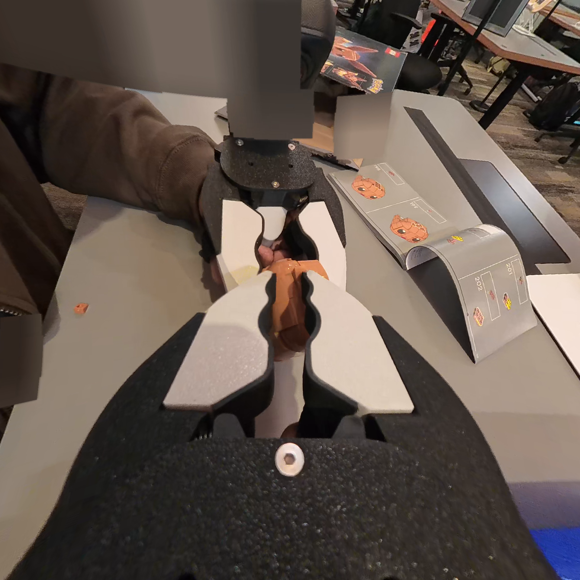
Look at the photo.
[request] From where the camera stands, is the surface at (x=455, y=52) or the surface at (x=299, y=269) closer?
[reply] surface at (x=299, y=269)
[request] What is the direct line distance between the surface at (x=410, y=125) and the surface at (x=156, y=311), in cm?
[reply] 60.8
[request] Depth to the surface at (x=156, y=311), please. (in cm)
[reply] 23.6
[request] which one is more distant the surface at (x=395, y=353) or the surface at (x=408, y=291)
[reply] surface at (x=408, y=291)
